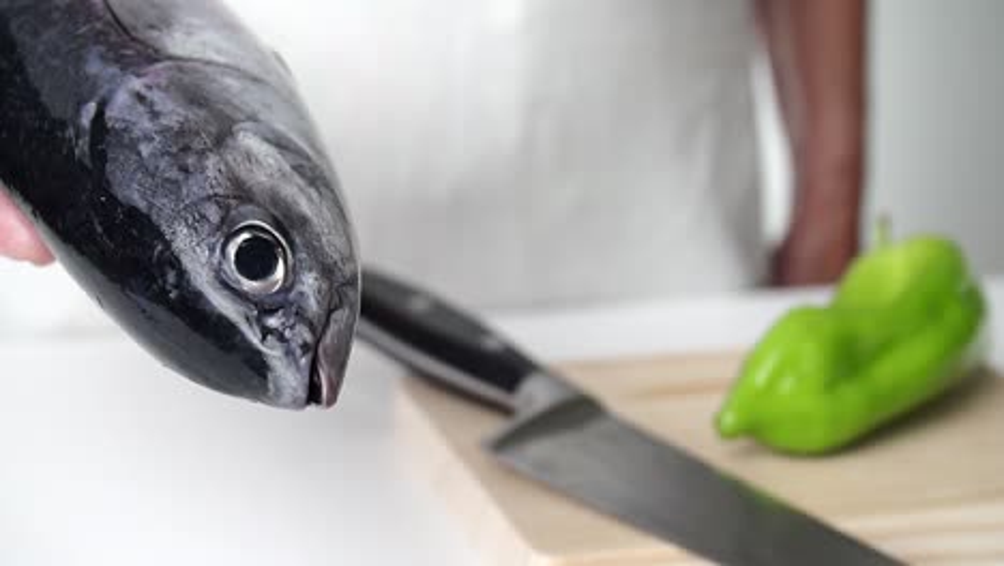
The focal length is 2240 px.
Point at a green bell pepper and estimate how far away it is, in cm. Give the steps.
Pixel: (863, 350)
Endpoints: (724, 436), (975, 277)
Size in pixels = √((975 − 724)² + (436 − 277)²) = 297 px
Physical size ≈ 11.0 cm
Distance from the camera = focal length × physical size ÷ size in pixels = 2240 × 11.0 ÷ 297 = 83.0 cm
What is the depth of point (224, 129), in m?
0.59
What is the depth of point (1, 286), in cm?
100.0
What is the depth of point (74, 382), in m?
0.89
